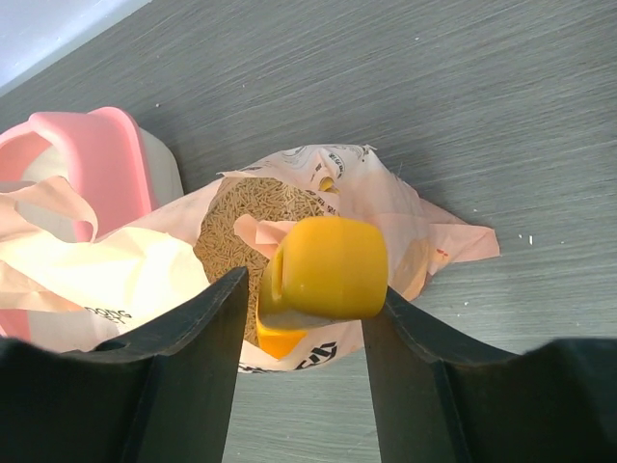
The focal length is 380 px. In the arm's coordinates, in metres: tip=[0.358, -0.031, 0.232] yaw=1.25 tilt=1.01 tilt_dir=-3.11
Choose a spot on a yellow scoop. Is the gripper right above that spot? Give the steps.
Yellow scoop: pixel (326, 272)
Spot straight below the gripper: (386, 266)
Gap right in the image ≈ 0.033 m (as if seen from straight overhead; perspective puts the point's pixel left of the landing spot)
Gap up in the image ≈ 0.005 m
Image right, in the arm's axes = (cos(yaw), sin(yaw)) = (cos(1.25), sin(1.25)) = (0.315, 0.949)
Image up, in the arm's axes = (-sin(yaw), cos(yaw)) = (-0.949, 0.315)
Move = gap right × image right + gap up × image up = 0.033 × (0.315, 0.949) + 0.005 × (-0.949, 0.315) = (0.006, 0.033) m
Goal = tip + move = (0.358, -0.031) + (0.006, 0.033) = (0.364, 0.002) m
Length of the move = √(0.006² + 0.033²) = 0.034 m
Lined up (within 0.02 m)? 0.034 ≥ 0.02, so no
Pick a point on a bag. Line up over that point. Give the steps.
Bag: pixel (147, 256)
Spot straight below the gripper: (386, 266)
Gap right in the image ≈ -0.069 m
Gap up in the image ≈ 0.007 m
Image right, in the arm's axes = (cos(yaw), sin(yaw)) = (cos(1.25), sin(1.25)) = (0.315, 0.949)
Image up, in the arm's axes = (-sin(yaw), cos(yaw)) = (-0.949, 0.315)
Move = gap right × image right + gap up × image up = -0.069 × (0.315, 0.949) + 0.007 × (-0.949, 0.315) = (-0.028, -0.063) m
Goal = tip + move = (0.358, -0.031) + (-0.028, -0.063) = (0.330, -0.094) m
Length of the move = √((-0.028)² + (-0.063)²) = 0.069 m
Already lined up (within 0.02 m)? 0.069 ≥ 0.02, so no
